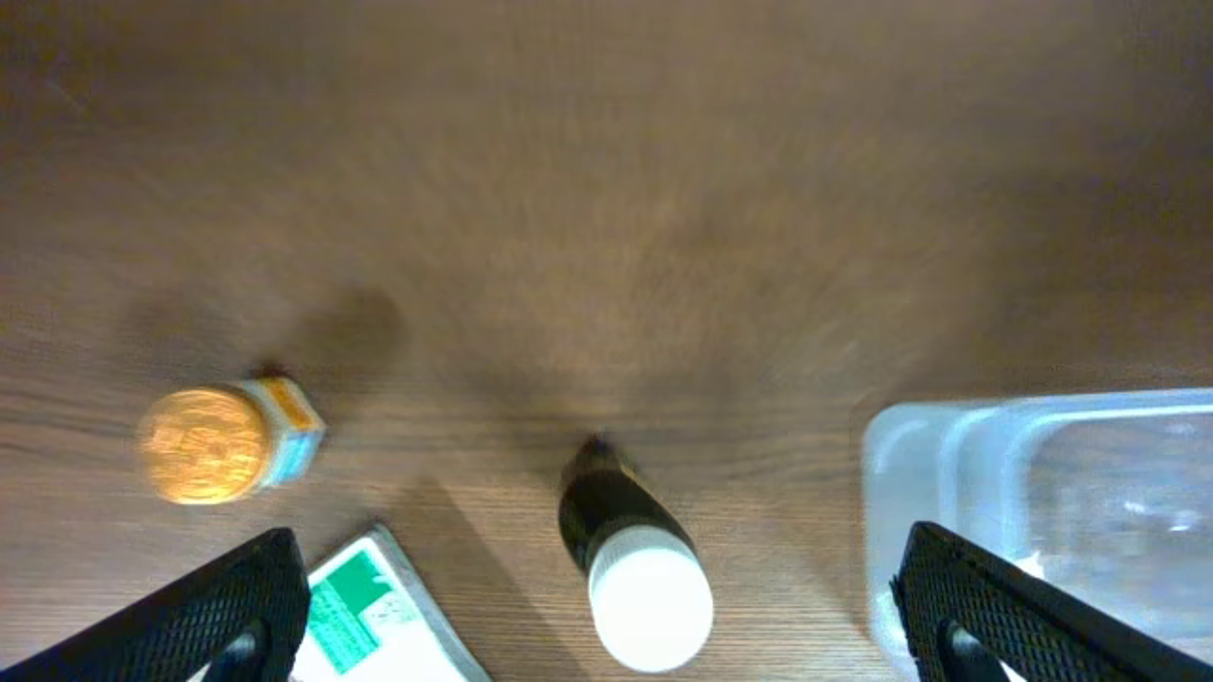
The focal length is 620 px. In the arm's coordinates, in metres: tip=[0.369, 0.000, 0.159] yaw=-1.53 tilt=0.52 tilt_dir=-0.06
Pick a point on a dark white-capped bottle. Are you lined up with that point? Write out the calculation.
Dark white-capped bottle: at (630, 546)
Going straight down, the gripper lands at: (583, 445)
Error right in the image ≈ 0.010 m
Error up in the image ≈ -0.014 m
Image right, in the arm's axes = (cos(yaw), sin(yaw)) = (cos(-1.53), sin(-1.53)) = (0.041, -0.999)
Image up, in the arm's axes = (-sin(yaw), cos(yaw)) = (0.999, 0.041)
Move = error right * image right + error up * image up = 0.010 * (0.041, -0.999) + (-0.014) * (0.999, 0.041) = (-0.014, -0.011) m
Target = tip + move = (0.369, 0.000) + (-0.014, -0.011) = (0.355, -0.011) m
Length of the move = sqrt((-0.014)^2 + (-0.011)^2) = 0.018 m
Lined up (within 0.02 m)? 0.018 < 0.02, so yes
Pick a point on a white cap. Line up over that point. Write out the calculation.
White cap: at (651, 593)
Going straight down, the gripper lands at: (583, 445)
Error right in the image ≈ 0.015 m
Error up in the image ≈ -0.024 m
Image right, in the arm's axes = (cos(yaw), sin(yaw)) = (cos(-1.53), sin(-1.53)) = (0.041, -0.999)
Image up, in the arm's axes = (-sin(yaw), cos(yaw)) = (0.999, 0.041)
Move = error right * image right + error up * image up = 0.015 * (0.041, -0.999) + (-0.024) * (0.999, 0.041) = (-0.023, -0.016) m
Target = tip + move = (0.369, 0.000) + (-0.023, -0.016) = (0.346, -0.016) m
Length of the move = sqrt((-0.023)^2 + (-0.016)^2) = 0.028 m
Lined up before the move (within 0.02 m)? 0.028 >= 0.02, so no
